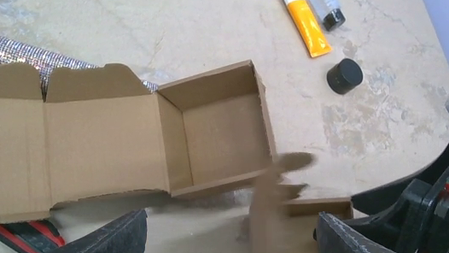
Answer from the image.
Hey, is the box @ column 102, row 137 off to the right of your fingertips? True or false? False
Which side should the gripper move toward to increase its distance from the smooth black lid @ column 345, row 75? left
Where is the box @ column 102, row 137 vertically in the frame compared to the smooth black lid, up or down? down
The smooth black lid doesn't move, so does the box @ column 102, row 137 have to travel farther from the camera or closer to the camera to get to it? farther
